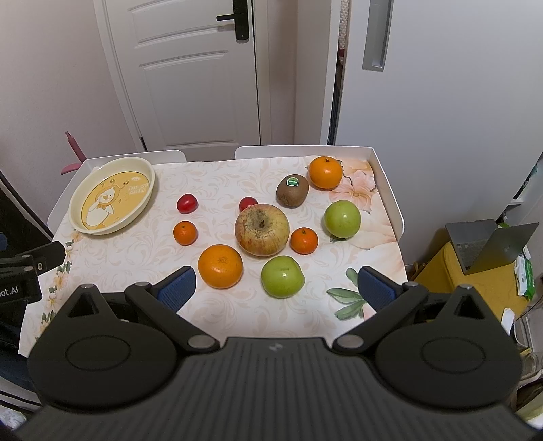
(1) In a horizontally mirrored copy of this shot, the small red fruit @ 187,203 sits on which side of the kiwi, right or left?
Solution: Right.
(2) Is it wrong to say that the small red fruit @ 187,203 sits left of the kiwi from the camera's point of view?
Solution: No.
